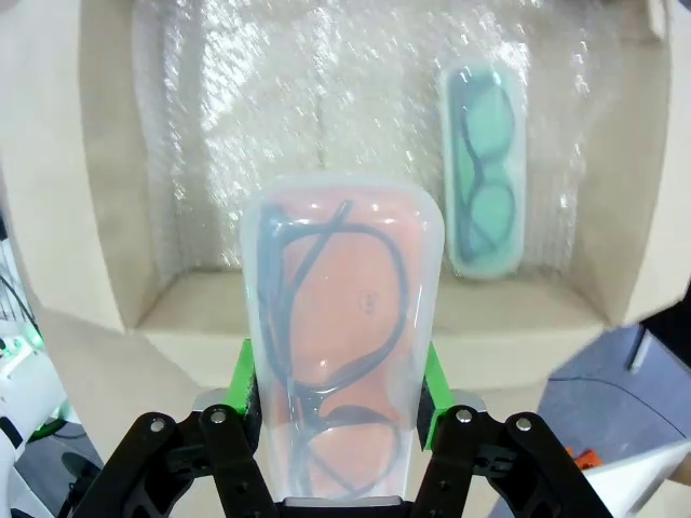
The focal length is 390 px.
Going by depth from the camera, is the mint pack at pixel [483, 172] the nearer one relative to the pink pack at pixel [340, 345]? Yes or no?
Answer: No
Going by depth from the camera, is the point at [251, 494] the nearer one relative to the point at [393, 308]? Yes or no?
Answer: Yes
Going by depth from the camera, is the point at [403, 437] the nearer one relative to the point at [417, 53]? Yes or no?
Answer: Yes
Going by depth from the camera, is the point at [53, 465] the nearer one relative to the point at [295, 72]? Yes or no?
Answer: No
